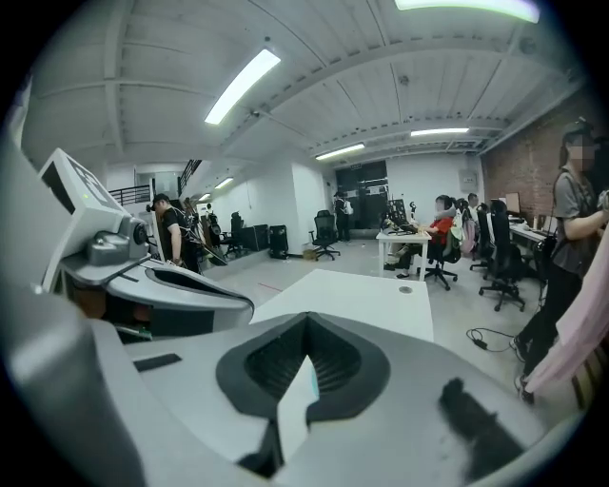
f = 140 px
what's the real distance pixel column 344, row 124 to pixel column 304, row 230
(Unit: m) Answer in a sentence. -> It comes to 2.73 m.
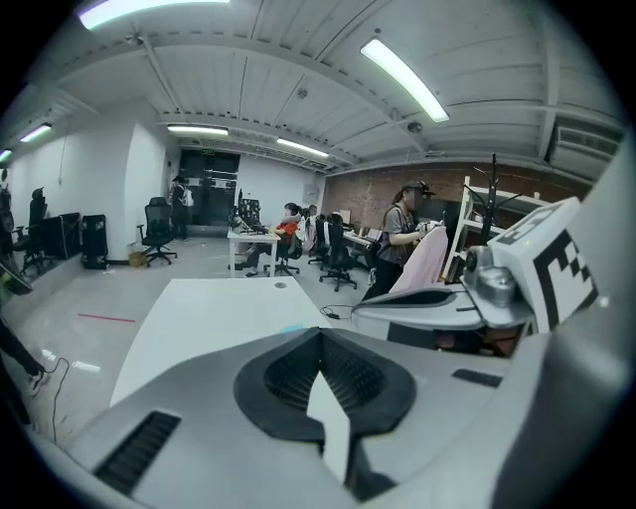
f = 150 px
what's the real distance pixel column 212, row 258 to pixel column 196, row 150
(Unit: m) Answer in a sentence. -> It comes to 3.49 m.
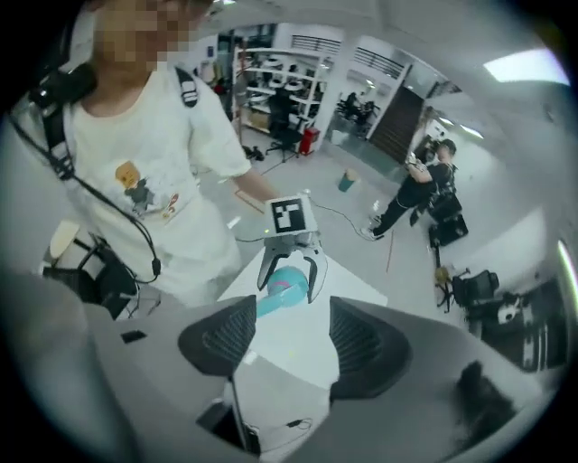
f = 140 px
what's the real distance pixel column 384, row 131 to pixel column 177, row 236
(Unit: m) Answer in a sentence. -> It comes to 4.92 m.
